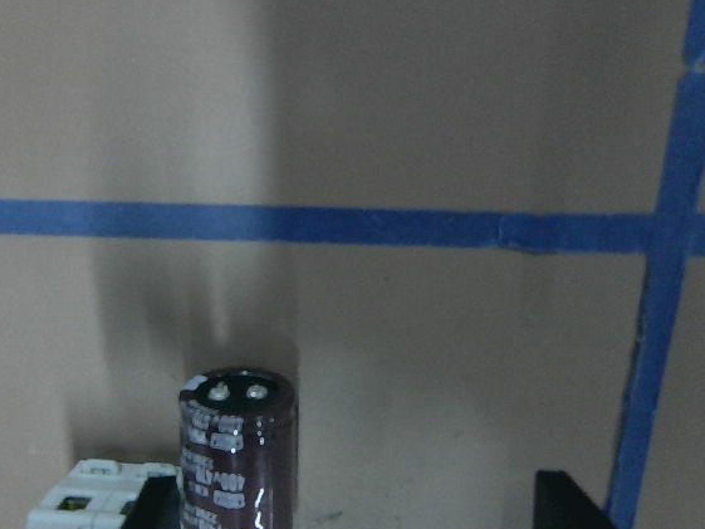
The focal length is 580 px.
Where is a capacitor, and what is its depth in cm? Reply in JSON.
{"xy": [236, 411], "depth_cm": 15.6}
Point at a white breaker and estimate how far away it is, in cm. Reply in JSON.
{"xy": [78, 518], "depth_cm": 16.5}
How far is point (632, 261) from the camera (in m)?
0.159
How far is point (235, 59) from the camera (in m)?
0.156
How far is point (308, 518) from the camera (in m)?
0.191
